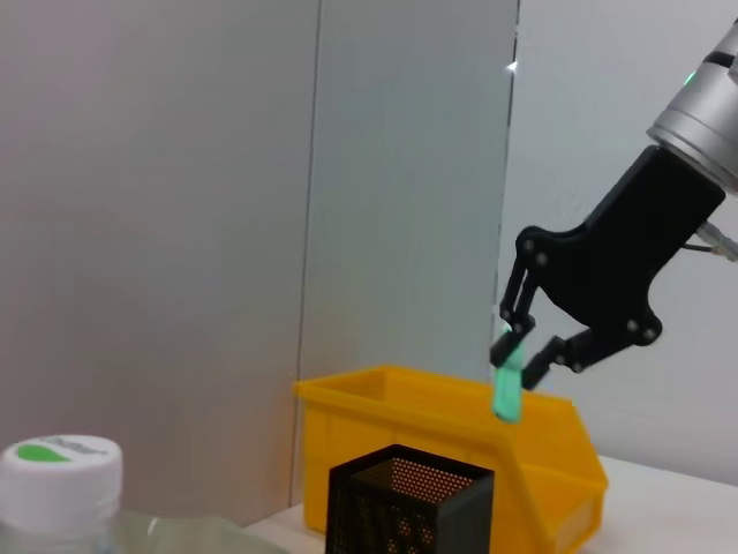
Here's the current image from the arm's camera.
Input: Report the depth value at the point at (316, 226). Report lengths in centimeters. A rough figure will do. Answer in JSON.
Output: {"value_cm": 62}
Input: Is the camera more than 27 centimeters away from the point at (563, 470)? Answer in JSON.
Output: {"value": true}
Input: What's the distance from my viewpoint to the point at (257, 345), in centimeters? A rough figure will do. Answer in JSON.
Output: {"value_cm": 57}
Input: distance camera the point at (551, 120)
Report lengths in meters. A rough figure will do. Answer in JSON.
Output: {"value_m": 0.90}
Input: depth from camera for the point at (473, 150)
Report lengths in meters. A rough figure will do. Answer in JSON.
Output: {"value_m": 0.86}
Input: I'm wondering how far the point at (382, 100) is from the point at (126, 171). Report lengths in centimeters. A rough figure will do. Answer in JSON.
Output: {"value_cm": 31}
